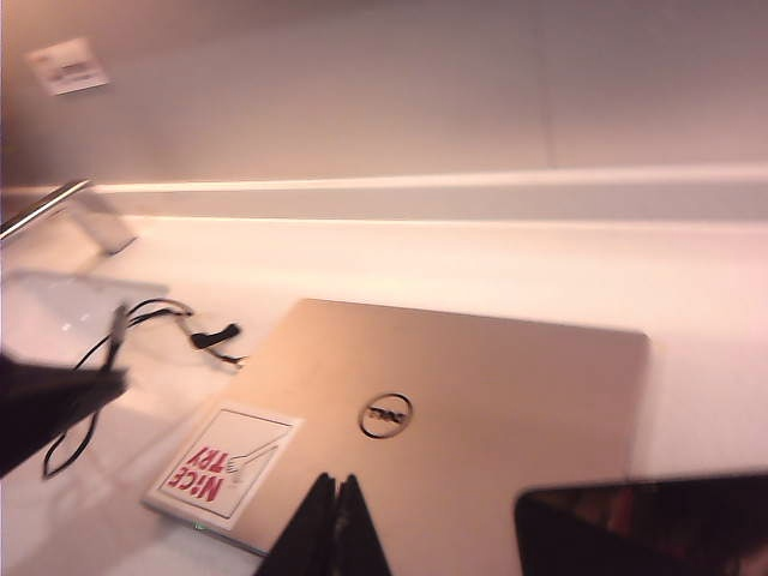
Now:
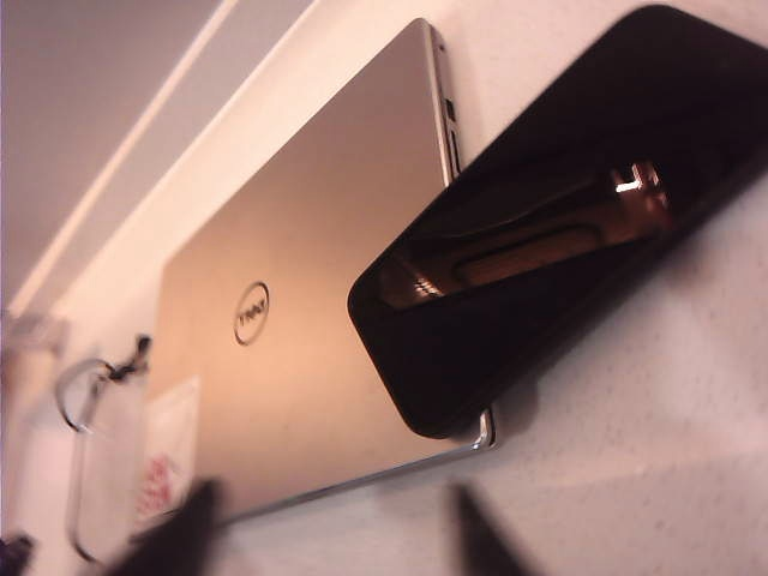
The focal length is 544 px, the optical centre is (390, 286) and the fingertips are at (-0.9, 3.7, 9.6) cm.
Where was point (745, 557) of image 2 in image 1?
out of view
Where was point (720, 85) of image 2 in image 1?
out of view
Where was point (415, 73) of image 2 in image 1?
[627, 371]
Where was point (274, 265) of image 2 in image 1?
[429, 398]
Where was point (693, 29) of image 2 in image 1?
out of view
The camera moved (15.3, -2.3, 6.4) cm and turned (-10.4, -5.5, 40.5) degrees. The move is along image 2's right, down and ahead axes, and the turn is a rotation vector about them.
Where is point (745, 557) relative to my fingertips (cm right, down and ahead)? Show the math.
Same point in image 1: out of view, so can't triangulate
Depth ≈ 14.0 cm
Right of the camera = (x - centre x) × depth / focal length = (745 - 390) × 14.0 / 544 = 9.1 cm
Down from the camera = (y - centre y) × depth / focal length = (557 - 286) × 14.0 / 544 = 7.0 cm
From the fingertips = (right, down, depth) - fingertips = (9.1, 7.0, 14.0) - (-0.9, 3.7, 9.6) = (10.0, 3.3, 4.4) cm
Between the fingers? no
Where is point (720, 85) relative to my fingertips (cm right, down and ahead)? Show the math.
Same point in image 1: out of view, so can't triangulate
Depth ≈ 17.1 cm
Right of the camera = (x - centre x) × depth / focal length = (720 - 390) × 17.1 / 544 = 10.4 cm
Down from the camera = (y - centre y) × depth / focal length = (85 - 286) × 17.1 / 544 = -6.3 cm
From the fingertips = (right, down, depth) - fingertips = (10.4, -6.3, 17.1) - (-0.9, 3.7, 9.6) = (11.3, -10.0, 7.5) cm
Between the fingers? no
